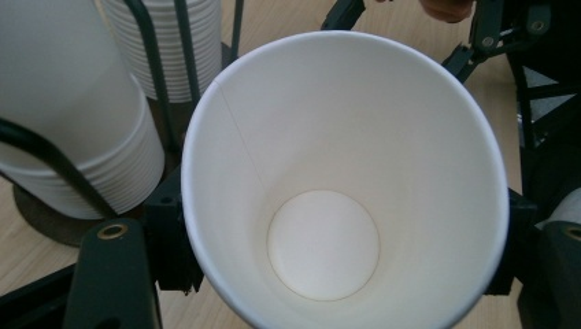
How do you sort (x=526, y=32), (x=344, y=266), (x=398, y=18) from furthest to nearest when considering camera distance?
(x=398, y=18) → (x=526, y=32) → (x=344, y=266)

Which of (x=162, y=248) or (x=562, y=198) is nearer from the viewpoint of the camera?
(x=162, y=248)

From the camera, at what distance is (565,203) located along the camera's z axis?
0.871ft

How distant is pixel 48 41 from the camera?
0.317ft

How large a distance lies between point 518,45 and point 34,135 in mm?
234

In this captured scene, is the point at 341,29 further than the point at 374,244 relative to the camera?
Yes

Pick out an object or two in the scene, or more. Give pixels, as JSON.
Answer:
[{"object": "cup", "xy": [343, 185]}]

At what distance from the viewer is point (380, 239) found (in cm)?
11.5

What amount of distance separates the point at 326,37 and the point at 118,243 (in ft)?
0.23

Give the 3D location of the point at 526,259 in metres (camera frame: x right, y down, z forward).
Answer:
(0.055, 0.022, 0.069)

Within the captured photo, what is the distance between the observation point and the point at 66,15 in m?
0.10

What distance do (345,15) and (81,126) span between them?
164mm

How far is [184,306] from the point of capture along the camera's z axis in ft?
0.60

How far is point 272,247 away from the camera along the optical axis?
12.7 centimetres

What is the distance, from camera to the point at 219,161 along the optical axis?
0.259ft

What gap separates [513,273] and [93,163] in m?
0.16

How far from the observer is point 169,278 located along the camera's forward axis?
77mm

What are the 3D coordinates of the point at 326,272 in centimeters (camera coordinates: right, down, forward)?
(1.4, 4.2, 11.6)
